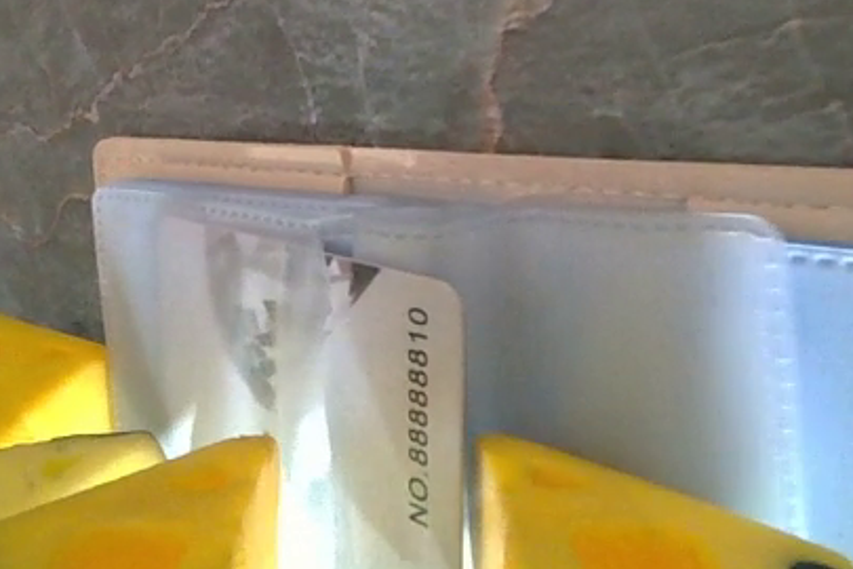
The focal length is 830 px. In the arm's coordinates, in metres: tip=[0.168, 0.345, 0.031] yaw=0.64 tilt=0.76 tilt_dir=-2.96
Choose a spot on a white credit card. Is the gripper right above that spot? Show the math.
White credit card: pixel (409, 405)
Spot straight below the gripper: (384, 472)
Error right in the picture ~ 0.004 m
Error up in the picture ~ 0.009 m
Picture right, in the arm's axes = (cos(yaw), sin(yaw)) = (cos(0.64), sin(0.64)) = (0.802, 0.597)
Picture up, in the arm's axes = (-sin(yaw), cos(yaw)) = (-0.597, 0.802)
Move = error right * picture right + error up * picture up = 0.004 * (0.802, 0.597) + 0.009 * (-0.597, 0.802) = (-0.002, 0.010) m
Target = tip + move = (0.168, 0.345) + (-0.002, 0.010) = (0.166, 0.355) m
Distance to move = sqrt((-0.002)**2 + 0.010**2) = 0.010 m
Lined up (within 0.02 m)? 0.010 < 0.02, so yes
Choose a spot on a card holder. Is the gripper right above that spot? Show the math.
Card holder: pixel (536, 180)
Spot straight below the gripper: (384, 472)
Error right in the picture ~ 0.011 m
Error up in the picture ~ 0.033 m
Picture right, in the arm's axes = (cos(yaw), sin(yaw)) = (cos(0.64), sin(0.64)) = (0.802, 0.597)
Picture up, in the arm's axes = (-sin(yaw), cos(yaw)) = (-0.597, 0.802)
Move = error right * picture right + error up * picture up = 0.011 * (0.802, 0.597) + 0.033 * (-0.597, 0.802) = (-0.011, 0.033) m
Target = tip + move = (0.168, 0.345) + (-0.011, 0.033) = (0.157, 0.378) m
Distance to move = sqrt((-0.011)**2 + 0.033**2) = 0.035 m
Lined up (within 0.02 m)? 0.035 >= 0.02, so no
